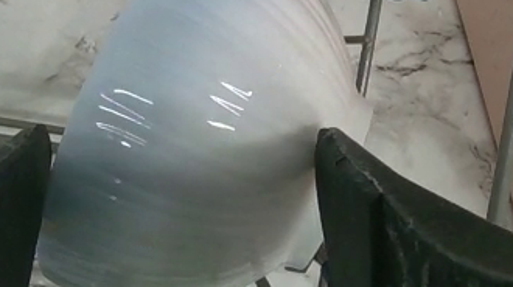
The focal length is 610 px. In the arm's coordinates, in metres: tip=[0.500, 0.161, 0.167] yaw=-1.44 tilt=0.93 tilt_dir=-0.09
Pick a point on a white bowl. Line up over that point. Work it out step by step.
White bowl: at (181, 188)
Going straight down, the gripper lands at: (187, 144)
Offset right in the picture ≈ -0.005 m
Offset up in the picture ≈ -0.008 m
Picture right, in the arm's axes = (cos(yaw), sin(yaw)) = (cos(-1.44), sin(-1.44)) = (0.130, -0.991)
Picture up, in the arm's axes = (-sin(yaw), cos(yaw)) = (0.991, 0.130)
Move = offset right × picture right + offset up × picture up = -0.005 × (0.130, -0.991) + (-0.008) × (0.991, 0.130) = (-0.009, 0.004) m
Goal = tip + move = (0.500, 0.161) + (-0.009, 0.004) = (0.491, 0.165) m
Distance to move = √((-0.009)² + 0.004²) = 0.010 m
Lined up before moving (within 0.02 m)? 0.010 < 0.02, so yes
